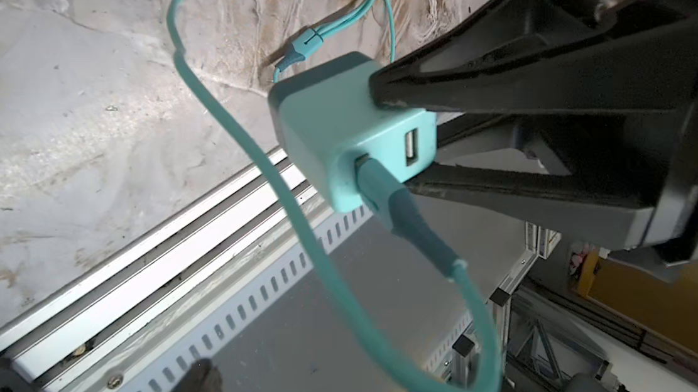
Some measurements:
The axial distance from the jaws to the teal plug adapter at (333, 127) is 4.9 cm.
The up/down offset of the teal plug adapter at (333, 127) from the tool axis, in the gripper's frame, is 3.5 cm up.
